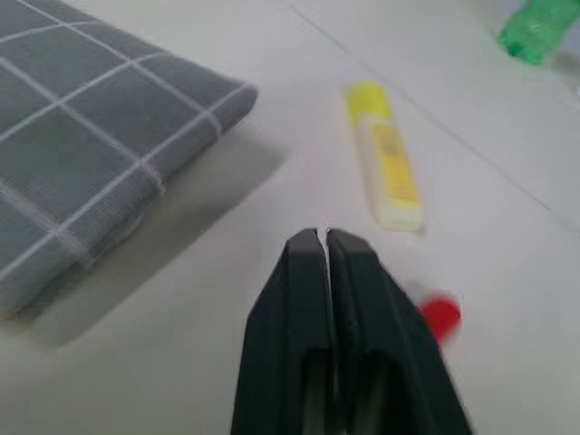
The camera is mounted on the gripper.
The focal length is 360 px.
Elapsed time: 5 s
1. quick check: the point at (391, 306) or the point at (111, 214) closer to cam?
the point at (391, 306)
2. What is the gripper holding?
Nothing that can be seen.
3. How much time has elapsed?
5 seconds
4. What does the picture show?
A dark gripper points at a white surface with a folded gray checked cloth, a yellow and white tube-like item, a small red object and a green item in the corner.
